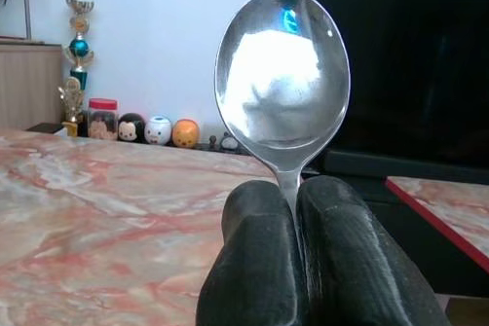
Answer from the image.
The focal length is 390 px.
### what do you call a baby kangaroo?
a joey

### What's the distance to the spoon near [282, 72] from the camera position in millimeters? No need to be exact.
114 mm

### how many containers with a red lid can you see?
there's just one container with a red lid.

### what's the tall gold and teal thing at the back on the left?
a trophy

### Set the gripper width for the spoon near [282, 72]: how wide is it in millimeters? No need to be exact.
42 mm

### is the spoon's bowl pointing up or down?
pointing up

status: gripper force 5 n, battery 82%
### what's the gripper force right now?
5 n

